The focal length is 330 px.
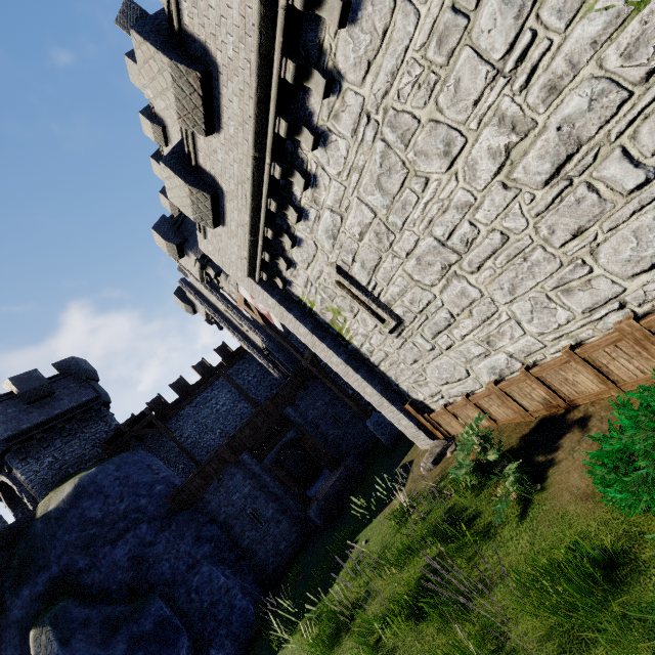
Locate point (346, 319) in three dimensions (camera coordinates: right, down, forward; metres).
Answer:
(0.57, -0.23, 9.92)

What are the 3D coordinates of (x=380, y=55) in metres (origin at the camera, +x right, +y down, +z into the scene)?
(0.79, -4.09, 4.93)

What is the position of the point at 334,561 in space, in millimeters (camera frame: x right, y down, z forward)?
(206, 7247, 10148)

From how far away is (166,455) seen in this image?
69.7 ft

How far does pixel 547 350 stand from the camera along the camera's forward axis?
6.19m

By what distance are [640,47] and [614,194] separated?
1514 millimetres

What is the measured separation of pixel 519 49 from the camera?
155 inches

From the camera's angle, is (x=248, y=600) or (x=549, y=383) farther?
(x=248, y=600)

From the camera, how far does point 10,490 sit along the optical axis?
59.2ft

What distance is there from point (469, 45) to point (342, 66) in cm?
208

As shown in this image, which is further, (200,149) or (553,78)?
(200,149)

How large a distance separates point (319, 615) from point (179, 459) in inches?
635

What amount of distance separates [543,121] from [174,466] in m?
24.0

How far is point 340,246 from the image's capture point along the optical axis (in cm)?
808

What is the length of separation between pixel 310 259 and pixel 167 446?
733 inches

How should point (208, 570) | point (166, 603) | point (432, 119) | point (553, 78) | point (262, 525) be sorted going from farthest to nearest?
point (262, 525), point (208, 570), point (166, 603), point (432, 119), point (553, 78)

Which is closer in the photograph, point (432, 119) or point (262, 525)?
point (432, 119)

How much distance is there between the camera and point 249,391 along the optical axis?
24.4 metres

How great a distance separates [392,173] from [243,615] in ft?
48.8

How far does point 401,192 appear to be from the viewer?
20.0ft

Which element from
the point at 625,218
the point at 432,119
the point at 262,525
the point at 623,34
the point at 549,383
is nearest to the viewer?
the point at 623,34

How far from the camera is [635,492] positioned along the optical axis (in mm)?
3695

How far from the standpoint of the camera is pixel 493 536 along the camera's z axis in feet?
18.3
